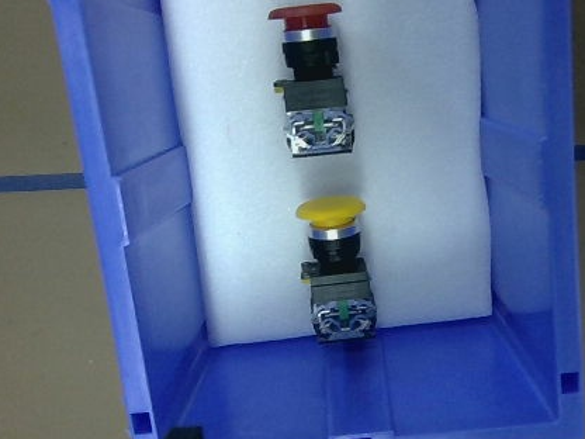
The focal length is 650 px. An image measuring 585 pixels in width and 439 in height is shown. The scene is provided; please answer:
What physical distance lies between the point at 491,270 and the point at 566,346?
0.343 feet

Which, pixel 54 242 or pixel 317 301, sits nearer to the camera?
pixel 317 301

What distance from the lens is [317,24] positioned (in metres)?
0.33

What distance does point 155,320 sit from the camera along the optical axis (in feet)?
1.02

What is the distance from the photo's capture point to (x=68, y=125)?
0.41 meters

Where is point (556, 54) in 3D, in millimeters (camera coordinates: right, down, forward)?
(104, -66, 248)

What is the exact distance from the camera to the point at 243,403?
1.108ft

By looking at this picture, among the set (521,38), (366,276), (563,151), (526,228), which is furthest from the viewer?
(366,276)

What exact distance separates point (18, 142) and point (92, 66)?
0.558 ft

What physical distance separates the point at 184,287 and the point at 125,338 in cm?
7.1

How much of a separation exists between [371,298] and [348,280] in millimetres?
17

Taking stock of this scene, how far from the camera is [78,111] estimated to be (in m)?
0.27

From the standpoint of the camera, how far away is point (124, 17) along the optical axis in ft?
1.00

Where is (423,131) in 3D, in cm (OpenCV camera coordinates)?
(7.4, -5.0, 36.3)

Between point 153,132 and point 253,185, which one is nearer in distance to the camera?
point 153,132

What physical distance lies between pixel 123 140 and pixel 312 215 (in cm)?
10.6

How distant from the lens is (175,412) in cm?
32.6

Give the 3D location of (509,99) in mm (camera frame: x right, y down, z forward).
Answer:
(103, -57, 302)

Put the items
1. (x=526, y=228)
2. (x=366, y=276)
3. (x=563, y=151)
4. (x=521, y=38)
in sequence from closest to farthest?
1. (x=563, y=151)
2. (x=521, y=38)
3. (x=526, y=228)
4. (x=366, y=276)

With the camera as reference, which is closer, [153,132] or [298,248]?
[153,132]

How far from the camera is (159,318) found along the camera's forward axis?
0.32 metres

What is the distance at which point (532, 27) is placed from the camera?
0.853ft
